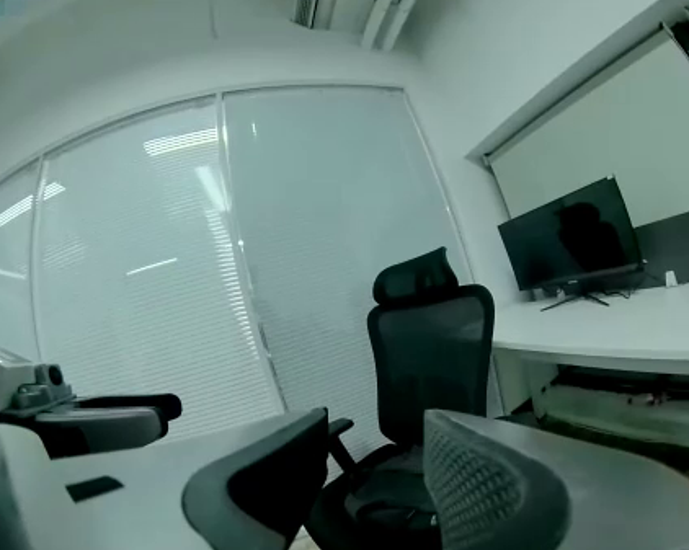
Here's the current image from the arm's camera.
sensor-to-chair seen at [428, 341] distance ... 2.7 feet
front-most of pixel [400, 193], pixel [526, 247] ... Pixel [526, 247]
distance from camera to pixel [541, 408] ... 3.9 feet
